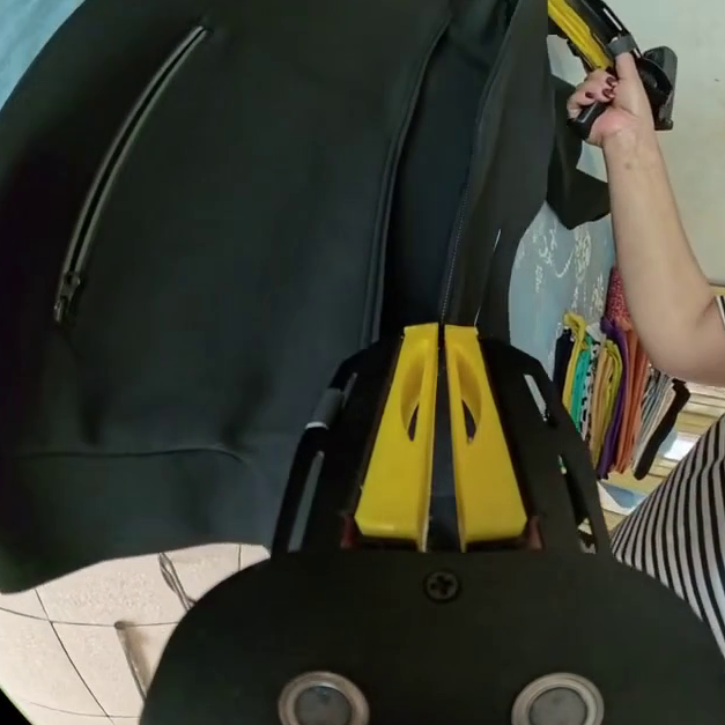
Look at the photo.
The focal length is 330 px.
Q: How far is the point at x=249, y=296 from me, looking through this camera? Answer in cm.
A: It's about 19.4 cm away.
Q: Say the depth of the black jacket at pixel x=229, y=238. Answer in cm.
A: 17.9 cm.
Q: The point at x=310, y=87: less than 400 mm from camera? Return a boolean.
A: True
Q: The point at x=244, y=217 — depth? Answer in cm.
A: Its depth is about 18.1 cm.
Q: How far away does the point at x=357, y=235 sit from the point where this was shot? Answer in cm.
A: I'd say 23.5 cm.
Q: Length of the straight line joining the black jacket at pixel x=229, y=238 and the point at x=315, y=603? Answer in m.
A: Looks like 0.184 m.
